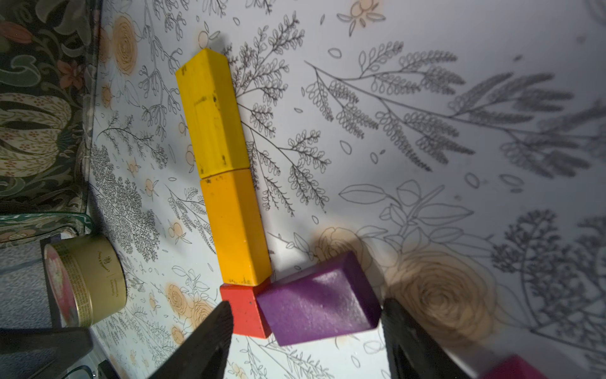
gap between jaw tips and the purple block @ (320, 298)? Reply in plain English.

Straight-line range from the fingertips to the purple block @ (320, 298): 0.008 m.

